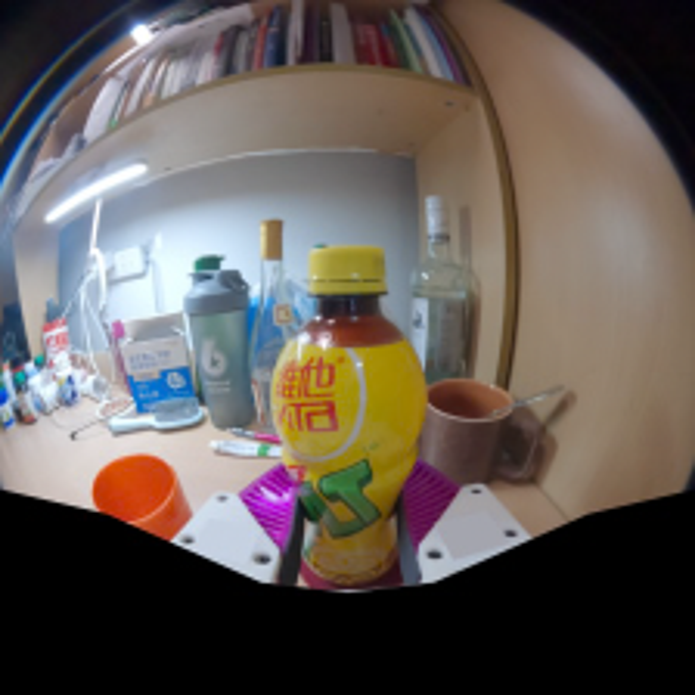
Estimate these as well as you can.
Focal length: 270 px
Does this frame include the orange cup? Reply YES or NO. Answer: YES.
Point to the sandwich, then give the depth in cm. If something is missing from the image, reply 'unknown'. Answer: unknown
What's the depth to the grey-green tumbler, in cm? Number only. If something is missing from the image, reply 'unknown'. Answer: 31.8
Point to the yellow drink bottle, then give the depth in cm. If something is missing from the image, reply 'unknown'. Answer: <352, 420>, 8.2 centimetres
